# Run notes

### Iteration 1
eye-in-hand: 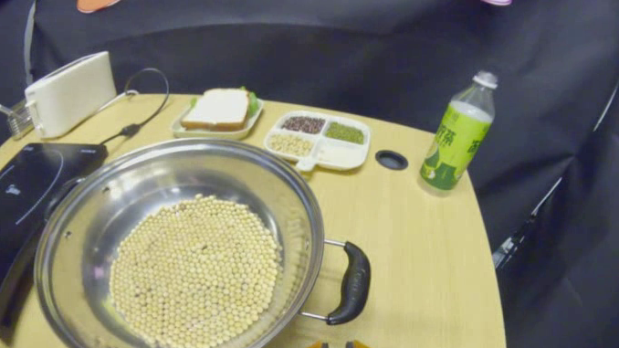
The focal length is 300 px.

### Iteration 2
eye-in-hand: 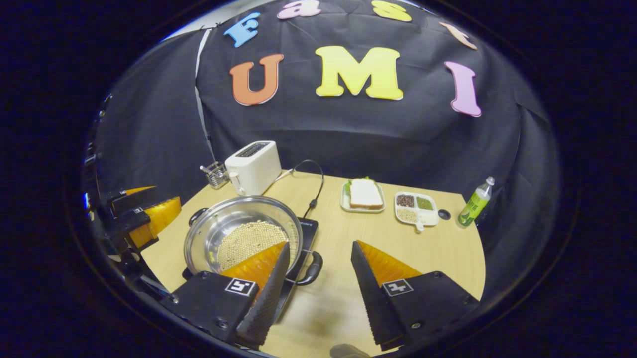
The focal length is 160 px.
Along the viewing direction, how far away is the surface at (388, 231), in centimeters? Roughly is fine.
41 centimeters from the camera.
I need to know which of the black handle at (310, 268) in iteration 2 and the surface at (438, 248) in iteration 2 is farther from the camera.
The surface at (438, 248) in iteration 2 lies farther out.
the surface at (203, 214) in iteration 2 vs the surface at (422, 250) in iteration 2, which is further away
Farther: the surface at (422, 250) in iteration 2
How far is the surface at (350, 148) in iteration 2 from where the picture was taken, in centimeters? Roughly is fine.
Roughly 66 centimeters.
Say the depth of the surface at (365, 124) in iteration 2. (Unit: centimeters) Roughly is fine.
Estimated at 59 centimeters.
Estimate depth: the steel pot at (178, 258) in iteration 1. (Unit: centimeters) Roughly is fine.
Maybe 24 centimeters.
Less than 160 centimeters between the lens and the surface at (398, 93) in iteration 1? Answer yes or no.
yes
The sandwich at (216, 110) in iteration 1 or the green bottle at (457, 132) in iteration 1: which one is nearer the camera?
That would be the green bottle.
